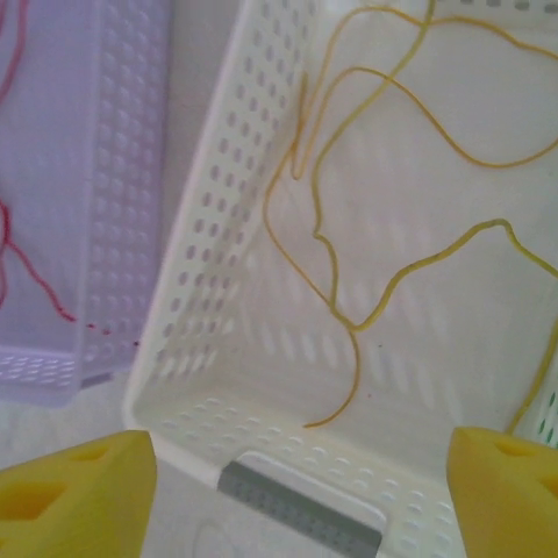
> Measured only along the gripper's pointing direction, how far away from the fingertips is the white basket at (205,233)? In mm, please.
174 millimeters more.
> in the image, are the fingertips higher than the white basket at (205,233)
No.
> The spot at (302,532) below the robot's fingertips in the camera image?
Yes.
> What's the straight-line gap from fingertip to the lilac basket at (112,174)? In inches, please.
approx 9.5 inches
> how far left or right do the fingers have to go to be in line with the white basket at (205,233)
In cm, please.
About 5.1 centimeters left.
